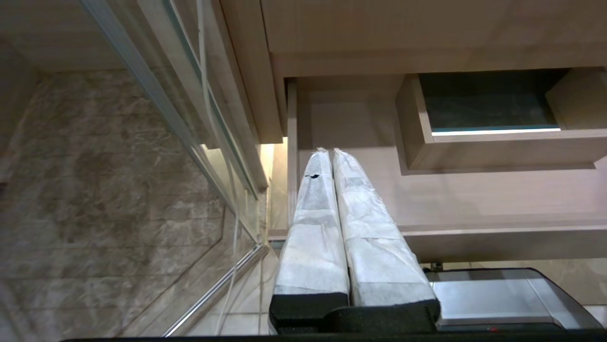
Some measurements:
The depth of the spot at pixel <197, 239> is 800 mm.
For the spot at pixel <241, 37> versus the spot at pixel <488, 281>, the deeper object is the spot at pixel <488, 281>.
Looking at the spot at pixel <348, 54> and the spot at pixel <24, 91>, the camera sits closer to the spot at pixel <348, 54>.
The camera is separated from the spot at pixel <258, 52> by 505 mm.
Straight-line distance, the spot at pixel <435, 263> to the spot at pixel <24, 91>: 1319 mm.
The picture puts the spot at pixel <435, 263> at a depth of 614 mm.
